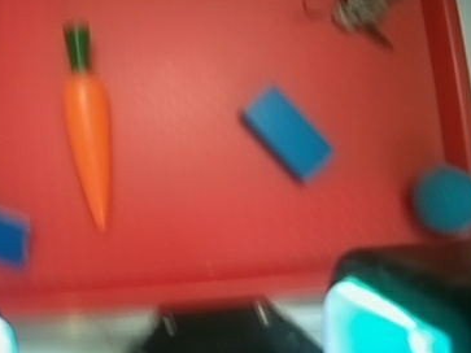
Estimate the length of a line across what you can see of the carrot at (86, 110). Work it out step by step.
True size ≈ 12.2 cm
Opposite edges: (78, 25), (98, 225)
Size in the image = √((98 − 78)² + (225 − 25)²) = 201 px
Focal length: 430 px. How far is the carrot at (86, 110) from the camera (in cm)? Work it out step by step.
Depth = focal length × true size ÷ size in the image = 430 × 12.2 ÷ 201 = 26.1 cm
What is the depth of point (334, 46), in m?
0.288
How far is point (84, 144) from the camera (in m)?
0.254
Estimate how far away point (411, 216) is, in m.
0.279
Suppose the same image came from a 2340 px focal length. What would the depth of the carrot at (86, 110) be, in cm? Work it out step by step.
Depth = focal length × true size ÷ size in the image = 2340 × 12.2 ÷ 201 = 142.0 cm
